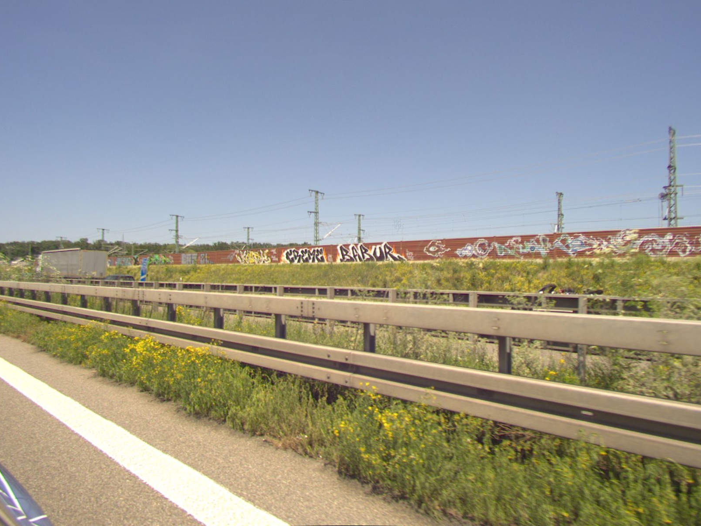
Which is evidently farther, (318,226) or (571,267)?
(318,226)

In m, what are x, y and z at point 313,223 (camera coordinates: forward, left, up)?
(66.89, 5.65, 5.83)

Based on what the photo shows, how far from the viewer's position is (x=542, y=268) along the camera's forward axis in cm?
3366

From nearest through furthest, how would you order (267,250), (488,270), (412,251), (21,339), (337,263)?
(21,339), (488,270), (412,251), (337,263), (267,250)

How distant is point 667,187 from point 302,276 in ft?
117

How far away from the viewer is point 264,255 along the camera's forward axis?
197ft

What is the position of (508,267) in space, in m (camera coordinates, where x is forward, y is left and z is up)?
(35.54, -12.89, -0.35)

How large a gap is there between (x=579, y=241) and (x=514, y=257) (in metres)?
5.22

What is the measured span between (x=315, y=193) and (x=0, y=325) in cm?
5726

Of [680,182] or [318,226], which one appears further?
[318,226]

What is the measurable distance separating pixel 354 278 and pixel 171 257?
46.5 metres

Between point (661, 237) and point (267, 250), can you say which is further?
point (267, 250)

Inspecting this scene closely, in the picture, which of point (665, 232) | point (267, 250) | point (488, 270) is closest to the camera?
point (665, 232)

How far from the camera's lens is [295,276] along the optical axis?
49.9 meters

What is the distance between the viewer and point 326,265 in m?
49.7

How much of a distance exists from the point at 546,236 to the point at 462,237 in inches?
292

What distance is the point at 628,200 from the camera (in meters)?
40.1

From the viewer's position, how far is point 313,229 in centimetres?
6649

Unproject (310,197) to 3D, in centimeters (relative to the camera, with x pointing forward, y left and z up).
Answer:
(6590, 603, 965)

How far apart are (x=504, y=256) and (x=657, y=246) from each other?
10.8 metres

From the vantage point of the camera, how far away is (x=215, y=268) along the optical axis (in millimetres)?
64631

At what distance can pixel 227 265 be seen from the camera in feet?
207

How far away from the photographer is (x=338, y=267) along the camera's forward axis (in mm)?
47994
